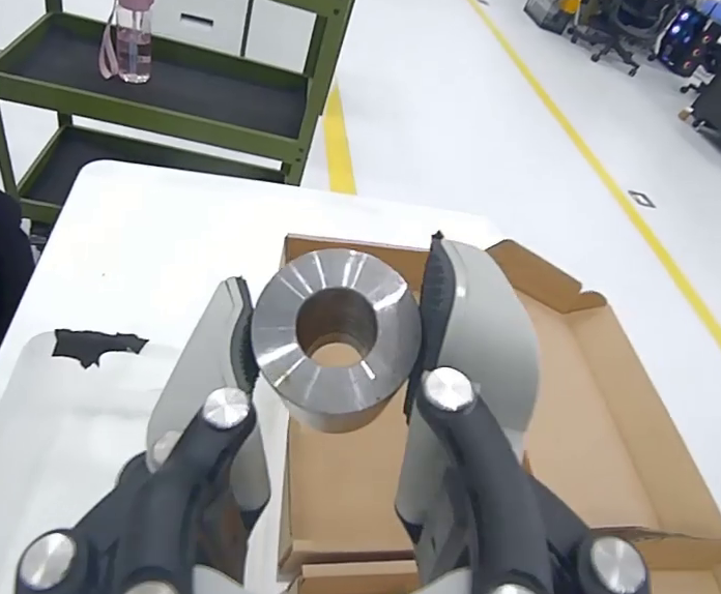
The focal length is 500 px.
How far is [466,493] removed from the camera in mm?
76

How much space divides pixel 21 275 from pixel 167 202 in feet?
1.05

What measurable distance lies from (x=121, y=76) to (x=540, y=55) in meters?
2.97

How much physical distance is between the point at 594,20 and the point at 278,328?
4434 mm

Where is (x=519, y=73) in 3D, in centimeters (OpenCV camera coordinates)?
(93.5, -133.7, 287.3)

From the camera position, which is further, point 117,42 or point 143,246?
point 117,42

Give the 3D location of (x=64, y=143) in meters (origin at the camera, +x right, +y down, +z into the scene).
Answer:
(-0.776, -0.402, 1.250)

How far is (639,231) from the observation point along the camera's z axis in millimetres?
2043

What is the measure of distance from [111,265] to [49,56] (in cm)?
83.1

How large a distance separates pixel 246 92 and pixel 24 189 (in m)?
0.56

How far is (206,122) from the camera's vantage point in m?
0.97

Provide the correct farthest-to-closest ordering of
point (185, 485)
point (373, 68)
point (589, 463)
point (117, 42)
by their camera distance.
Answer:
point (373, 68)
point (117, 42)
point (589, 463)
point (185, 485)

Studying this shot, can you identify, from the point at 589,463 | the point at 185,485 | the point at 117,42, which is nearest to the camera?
the point at 185,485

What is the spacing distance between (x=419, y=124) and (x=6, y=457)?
2.06 m

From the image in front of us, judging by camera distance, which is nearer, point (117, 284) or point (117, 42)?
point (117, 284)

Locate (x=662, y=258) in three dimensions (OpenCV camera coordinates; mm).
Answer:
(1207, -159, 1956)

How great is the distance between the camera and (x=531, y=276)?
62.0cm

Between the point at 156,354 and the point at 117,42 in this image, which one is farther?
the point at 117,42

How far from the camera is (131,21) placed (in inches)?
40.54

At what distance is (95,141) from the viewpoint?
129.0 centimetres

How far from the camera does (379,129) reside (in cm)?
202.5

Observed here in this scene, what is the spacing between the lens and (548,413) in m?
0.49

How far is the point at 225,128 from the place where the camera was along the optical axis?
3.226ft
